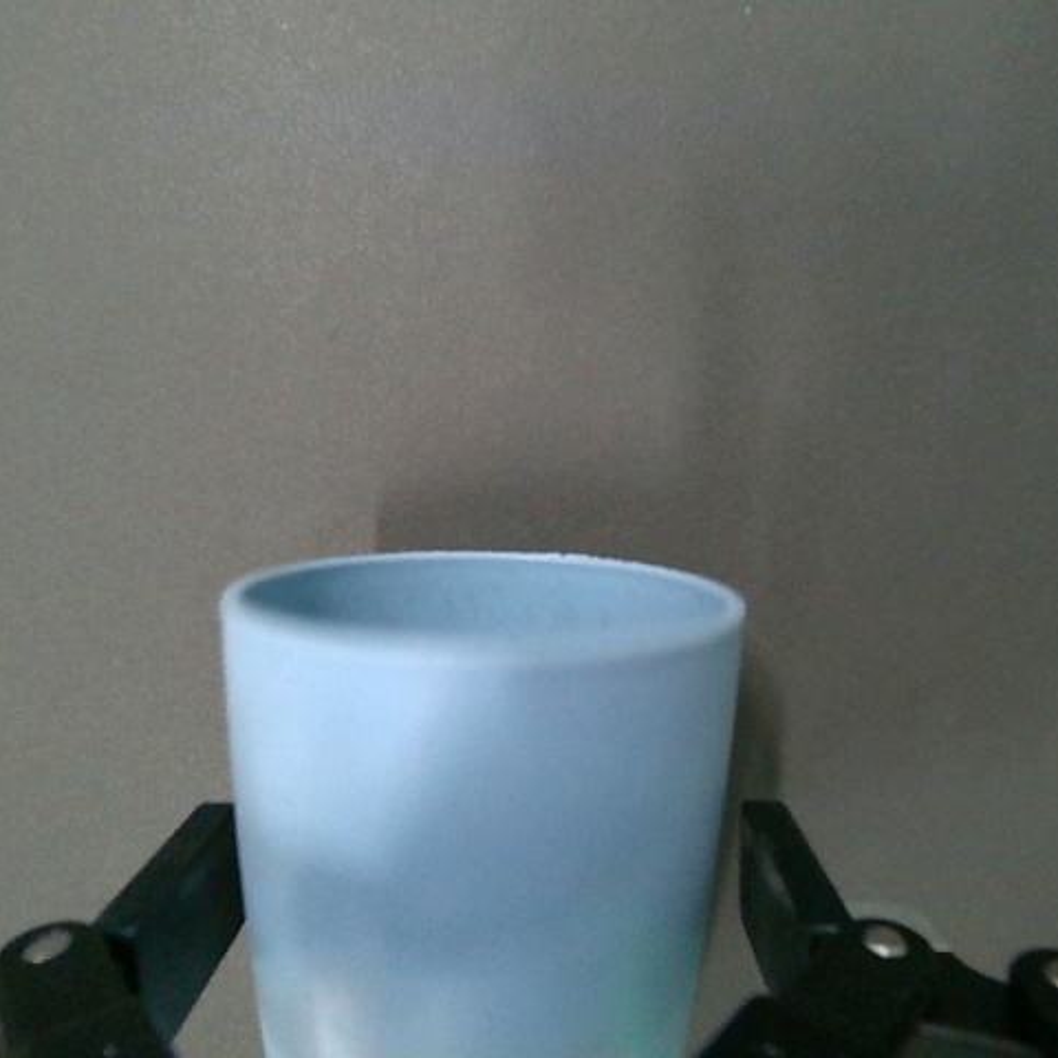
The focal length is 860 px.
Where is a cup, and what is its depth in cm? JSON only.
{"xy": [479, 739], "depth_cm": 10.6}
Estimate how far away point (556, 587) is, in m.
0.163
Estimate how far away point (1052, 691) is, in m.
0.169
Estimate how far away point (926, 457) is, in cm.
17.1
